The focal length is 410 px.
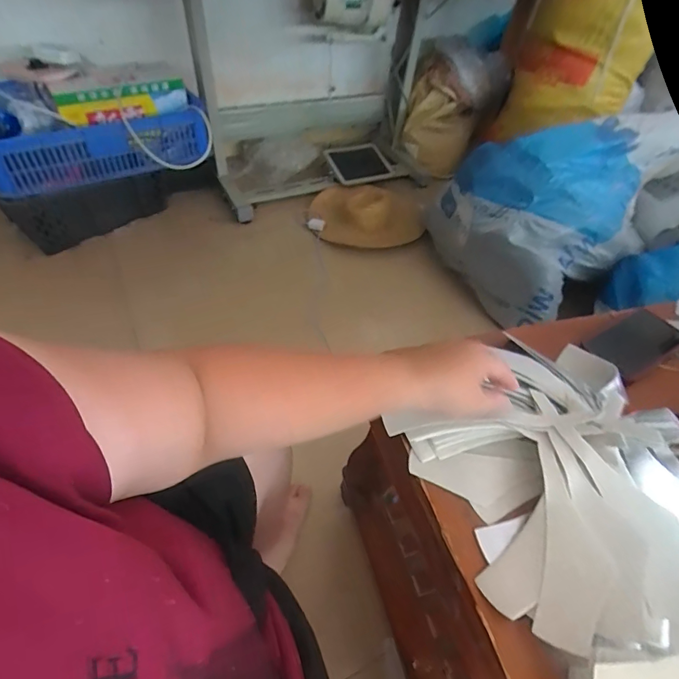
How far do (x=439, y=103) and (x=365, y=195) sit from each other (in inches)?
19.92

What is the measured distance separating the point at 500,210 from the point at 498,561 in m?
0.934

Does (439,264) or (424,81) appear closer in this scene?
(439,264)

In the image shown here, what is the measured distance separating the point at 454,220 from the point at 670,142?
0.576 m

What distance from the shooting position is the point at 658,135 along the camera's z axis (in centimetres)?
107.3

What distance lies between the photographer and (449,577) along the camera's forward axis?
26.64 inches

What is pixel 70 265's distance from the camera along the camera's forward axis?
4.379ft

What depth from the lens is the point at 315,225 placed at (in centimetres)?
142.3

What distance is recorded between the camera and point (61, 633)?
161 mm

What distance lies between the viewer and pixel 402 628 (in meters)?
0.682

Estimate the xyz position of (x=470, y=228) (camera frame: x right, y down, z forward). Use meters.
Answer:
(0.362, -0.307, 1.146)

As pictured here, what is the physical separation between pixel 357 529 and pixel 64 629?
0.702 metres

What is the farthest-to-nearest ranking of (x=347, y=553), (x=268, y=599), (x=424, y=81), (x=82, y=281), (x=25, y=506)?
1. (x=424, y=81)
2. (x=82, y=281)
3. (x=347, y=553)
4. (x=268, y=599)
5. (x=25, y=506)

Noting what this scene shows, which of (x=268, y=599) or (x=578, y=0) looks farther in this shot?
(x=578, y=0)

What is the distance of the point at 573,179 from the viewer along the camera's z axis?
3.388 feet

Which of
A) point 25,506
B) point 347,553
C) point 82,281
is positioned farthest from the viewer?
point 82,281

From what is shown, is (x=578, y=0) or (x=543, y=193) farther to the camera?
(x=578, y=0)

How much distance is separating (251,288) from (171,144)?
526mm

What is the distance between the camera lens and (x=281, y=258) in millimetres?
1479

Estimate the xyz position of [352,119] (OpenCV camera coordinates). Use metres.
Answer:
(0.059, -0.972, 1.828)

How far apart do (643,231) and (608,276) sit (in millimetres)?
245

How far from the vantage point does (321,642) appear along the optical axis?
2.516ft

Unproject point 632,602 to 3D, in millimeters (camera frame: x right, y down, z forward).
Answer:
(242, 217, 341)
